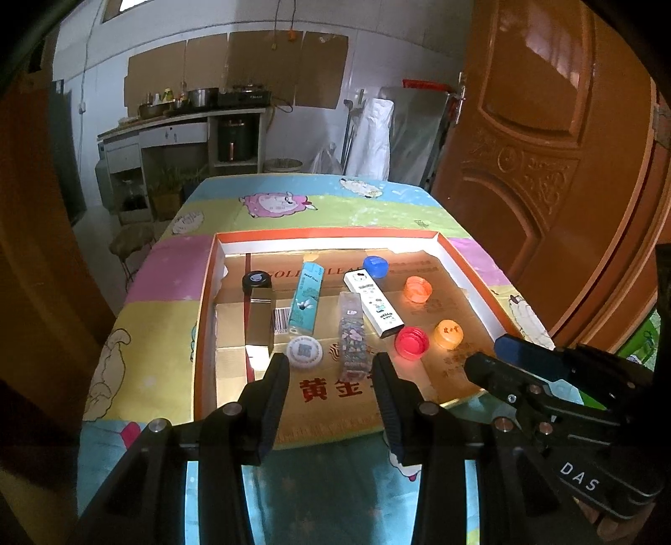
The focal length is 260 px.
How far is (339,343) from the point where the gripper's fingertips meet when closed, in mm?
75

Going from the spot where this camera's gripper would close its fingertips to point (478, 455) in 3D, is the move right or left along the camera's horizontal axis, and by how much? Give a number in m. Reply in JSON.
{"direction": "right", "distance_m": 0.047}

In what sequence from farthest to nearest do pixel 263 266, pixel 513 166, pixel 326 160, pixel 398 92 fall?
pixel 398 92 → pixel 326 160 → pixel 513 166 → pixel 263 266

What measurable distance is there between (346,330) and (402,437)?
0.14 metres

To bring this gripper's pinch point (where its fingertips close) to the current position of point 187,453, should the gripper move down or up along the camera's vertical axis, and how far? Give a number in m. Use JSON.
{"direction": "down", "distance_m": 0.018}

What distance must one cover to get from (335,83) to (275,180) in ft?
5.53

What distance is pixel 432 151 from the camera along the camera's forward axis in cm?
103.5

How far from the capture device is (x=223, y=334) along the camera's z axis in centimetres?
20.6

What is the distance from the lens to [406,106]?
4.414ft

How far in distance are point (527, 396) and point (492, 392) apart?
25mm

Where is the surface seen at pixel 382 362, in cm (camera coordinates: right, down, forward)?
(2.2, 3.0, 10.9)

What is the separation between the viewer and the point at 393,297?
0.27 metres

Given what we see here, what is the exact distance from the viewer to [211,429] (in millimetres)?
66

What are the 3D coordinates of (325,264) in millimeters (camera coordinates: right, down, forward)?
(-9, -33, 300)

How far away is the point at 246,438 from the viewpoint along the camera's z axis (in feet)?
0.23

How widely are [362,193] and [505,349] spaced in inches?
17.01

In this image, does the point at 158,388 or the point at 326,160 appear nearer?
the point at 158,388

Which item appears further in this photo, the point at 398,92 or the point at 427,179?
the point at 398,92

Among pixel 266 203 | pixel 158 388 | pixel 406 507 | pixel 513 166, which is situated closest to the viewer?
pixel 406 507

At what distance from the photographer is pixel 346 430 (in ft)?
0.55

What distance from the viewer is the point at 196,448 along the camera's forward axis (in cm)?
6.3

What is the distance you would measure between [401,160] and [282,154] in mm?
929

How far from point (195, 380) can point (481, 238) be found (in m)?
0.88

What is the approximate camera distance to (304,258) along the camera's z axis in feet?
1.00

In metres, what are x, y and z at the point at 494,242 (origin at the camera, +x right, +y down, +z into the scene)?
(0.508, -0.159, 0.685)

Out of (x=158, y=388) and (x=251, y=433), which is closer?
(x=251, y=433)

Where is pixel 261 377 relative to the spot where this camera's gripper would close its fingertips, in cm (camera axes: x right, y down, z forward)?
(-5.6, 3.1, 5.8)
